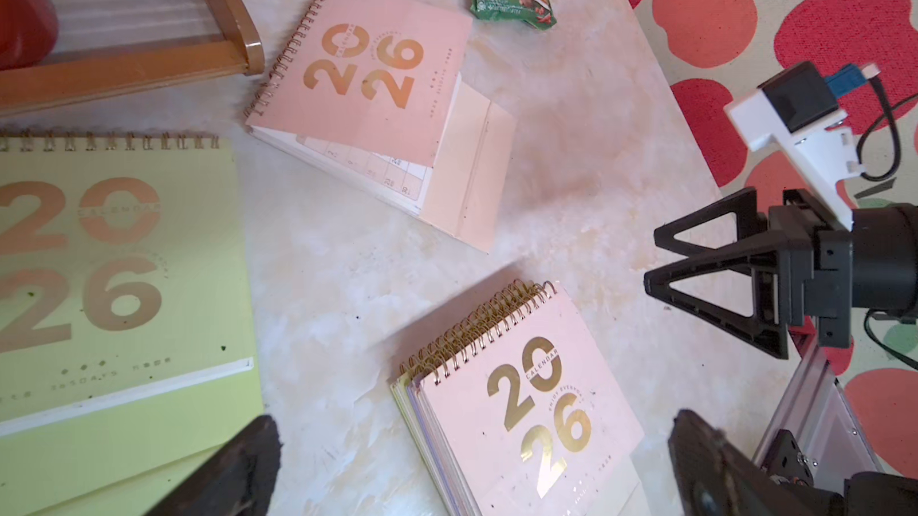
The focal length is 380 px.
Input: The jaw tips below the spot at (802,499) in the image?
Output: No.
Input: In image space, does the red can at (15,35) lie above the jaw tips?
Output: Yes.
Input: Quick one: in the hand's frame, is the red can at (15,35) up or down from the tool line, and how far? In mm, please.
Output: Move 75 mm up.
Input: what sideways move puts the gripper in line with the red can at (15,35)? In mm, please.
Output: From here, 234 mm left.
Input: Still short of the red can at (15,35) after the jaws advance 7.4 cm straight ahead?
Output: Yes.
